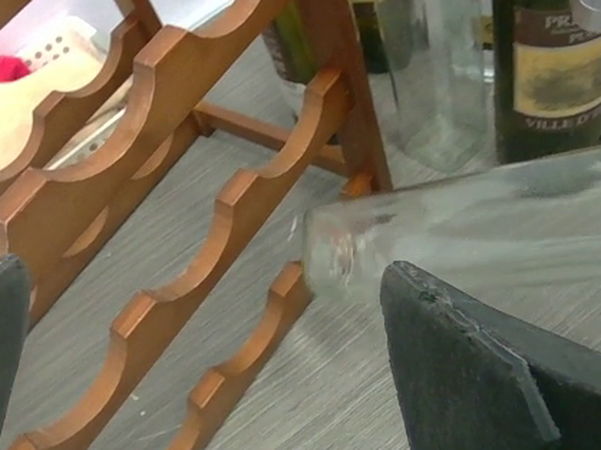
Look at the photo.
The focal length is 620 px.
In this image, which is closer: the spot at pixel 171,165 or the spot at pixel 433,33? the spot at pixel 433,33
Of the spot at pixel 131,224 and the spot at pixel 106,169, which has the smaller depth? the spot at pixel 106,169
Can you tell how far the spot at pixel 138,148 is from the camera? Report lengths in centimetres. 28.2 cm
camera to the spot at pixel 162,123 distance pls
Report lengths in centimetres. 29.1 cm
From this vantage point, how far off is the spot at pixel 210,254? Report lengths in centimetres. 36.7 cm
